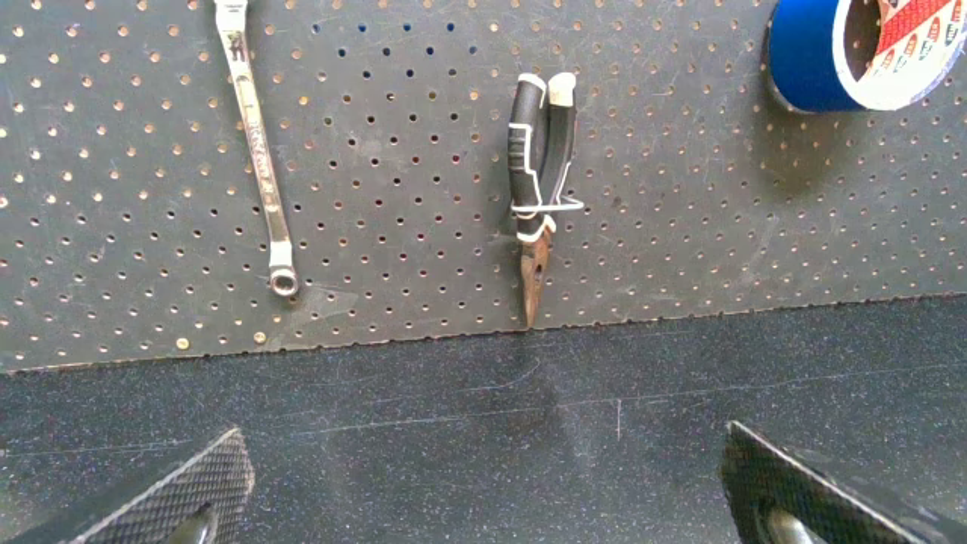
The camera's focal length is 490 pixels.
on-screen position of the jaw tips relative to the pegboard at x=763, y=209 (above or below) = Below.
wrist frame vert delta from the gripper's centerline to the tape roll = Up by 6 centimeters.
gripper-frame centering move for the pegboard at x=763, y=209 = Right by 20 centimeters and down by 4 centimeters.
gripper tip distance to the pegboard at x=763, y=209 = 35 centimeters.
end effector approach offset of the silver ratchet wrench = 21 centimeters.
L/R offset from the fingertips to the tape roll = Right by 24 centimeters.
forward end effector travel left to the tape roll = 30 centimeters.
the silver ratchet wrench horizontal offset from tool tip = Left by 14 centimeters.
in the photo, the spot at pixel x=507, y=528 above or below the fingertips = Below.
